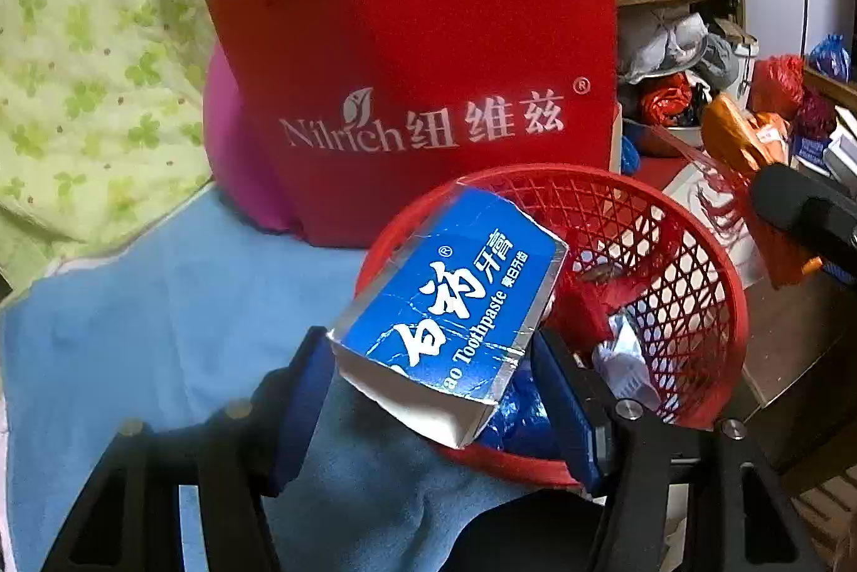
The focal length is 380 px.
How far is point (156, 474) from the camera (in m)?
0.051
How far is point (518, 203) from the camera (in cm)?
30.7
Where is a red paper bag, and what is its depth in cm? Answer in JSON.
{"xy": [393, 66], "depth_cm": 24.6}
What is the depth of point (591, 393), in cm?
7.9
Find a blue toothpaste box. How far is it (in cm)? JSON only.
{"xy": [435, 341], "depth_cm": 10.8}
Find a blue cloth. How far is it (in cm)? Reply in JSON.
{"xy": [173, 329], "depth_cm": 40.8}
